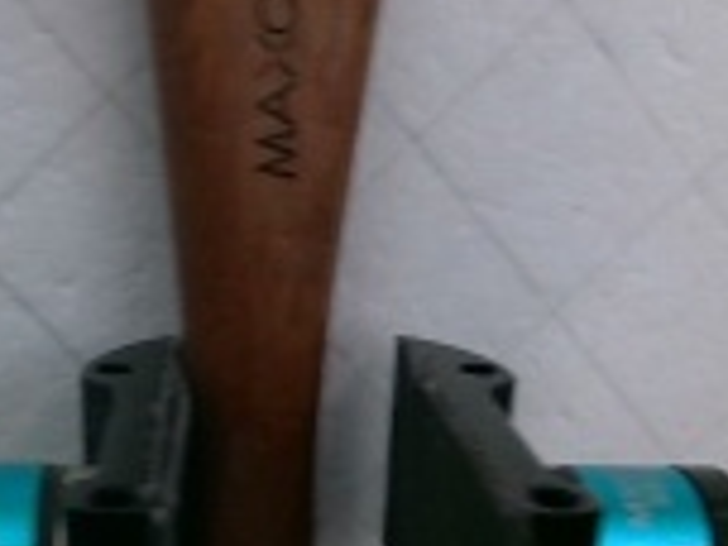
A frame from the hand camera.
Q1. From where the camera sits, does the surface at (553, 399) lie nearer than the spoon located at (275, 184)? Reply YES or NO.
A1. NO.

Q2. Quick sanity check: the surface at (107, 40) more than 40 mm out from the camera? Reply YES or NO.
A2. YES.

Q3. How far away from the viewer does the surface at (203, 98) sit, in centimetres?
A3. That's 8 cm.

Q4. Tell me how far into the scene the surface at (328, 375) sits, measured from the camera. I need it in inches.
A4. I'd estimate 4 in.

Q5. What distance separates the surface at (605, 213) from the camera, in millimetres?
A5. About 114 mm.

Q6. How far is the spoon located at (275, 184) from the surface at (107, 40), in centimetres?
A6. That's roughly 3 cm.

